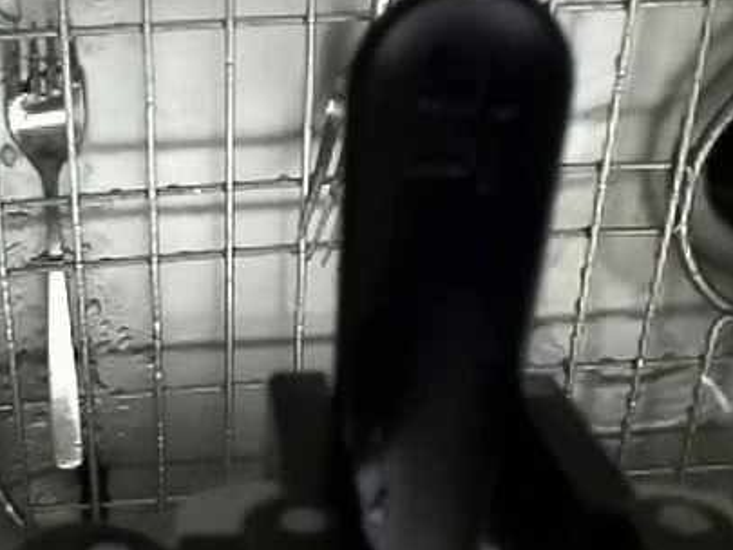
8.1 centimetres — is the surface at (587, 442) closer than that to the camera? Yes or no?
No
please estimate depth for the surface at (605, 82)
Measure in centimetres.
49.1 centimetres
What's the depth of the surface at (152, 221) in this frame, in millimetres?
479 millimetres
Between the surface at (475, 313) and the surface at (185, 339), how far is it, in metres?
0.376 metres
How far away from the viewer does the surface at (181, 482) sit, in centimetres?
54.2 centimetres
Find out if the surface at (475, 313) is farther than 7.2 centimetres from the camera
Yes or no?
Yes
